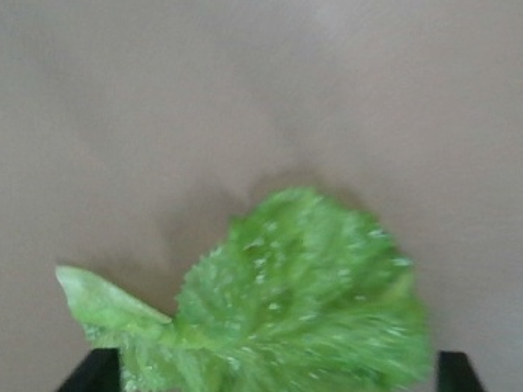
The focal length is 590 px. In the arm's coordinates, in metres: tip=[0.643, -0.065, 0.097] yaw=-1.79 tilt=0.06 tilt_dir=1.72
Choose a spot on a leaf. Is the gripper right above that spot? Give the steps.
Leaf: at (288, 318)
Going straight down, the gripper lands at: (303, 285)
Error right in the picture: about -0.008 m
Error up in the picture: about -0.015 m
Picture right, in the arm's axes = (cos(yaw), sin(yaw)) = (cos(-1.79), sin(-1.79)) = (-0.217, -0.976)
Picture up, in the arm's axes = (-sin(yaw), cos(yaw)) = (0.976, -0.217)
Move = error right * picture right + error up * picture up = -0.008 * (-0.217, -0.976) + (-0.015) * (0.976, -0.217) = (-0.013, 0.011) m
Goal = tip + move = (0.643, -0.065) + (-0.013, 0.011) = (0.630, -0.054) m
Length of the move = sqrt((-0.013)^2 + 0.011^2) = 0.017 m
Lined up (within 0.02 m)? 0.017 < 0.02, so yes
